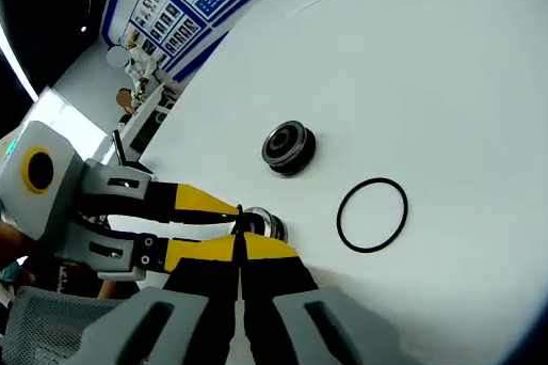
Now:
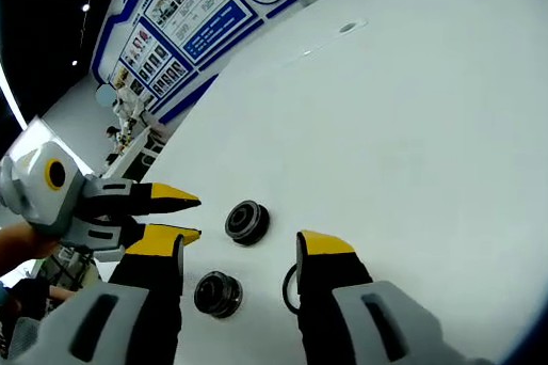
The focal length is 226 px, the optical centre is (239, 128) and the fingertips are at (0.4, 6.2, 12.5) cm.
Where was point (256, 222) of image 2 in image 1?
[302, 145]
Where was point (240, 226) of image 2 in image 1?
[282, 150]
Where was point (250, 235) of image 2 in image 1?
[294, 160]
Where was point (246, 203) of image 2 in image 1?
[288, 124]
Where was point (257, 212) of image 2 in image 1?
[303, 133]
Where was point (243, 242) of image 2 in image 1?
[286, 171]
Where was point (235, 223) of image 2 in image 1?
[275, 147]
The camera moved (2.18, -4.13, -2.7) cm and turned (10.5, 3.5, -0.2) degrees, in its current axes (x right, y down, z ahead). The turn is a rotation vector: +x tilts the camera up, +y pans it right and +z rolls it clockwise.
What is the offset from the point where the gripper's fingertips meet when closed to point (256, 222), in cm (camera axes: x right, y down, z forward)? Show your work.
Same point in image 1: (302, 145)
Lens distortion: too large to triangulate
Estimated depth: about 18.6 cm
Right of the camera: about 1.5 cm
Down from the camera: about 8.3 cm
From the fingertips = (right, down, depth) - fingertips = (1.5, 8.3, 18.6) - (0.4, 6.2, 12.5) = (1.1, 2.1, 6.1) cm
Would closing now pinch that exact spot? no
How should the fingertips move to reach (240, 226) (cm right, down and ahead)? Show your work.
Same point in image 1: (282, 150)
Lens distortion: too large to triangulate
Estimated depth: about 19.1 cm
Right of the camera: about 0.1 cm
Down from the camera: about 8.9 cm
From the fingertips = (right, down, depth) - fingertips = (0.1, 8.9, 19.1) - (0.4, 6.2, 12.5) = (-0.3, 2.7, 6.6) cm
Would closing now pinch that exact spot? no
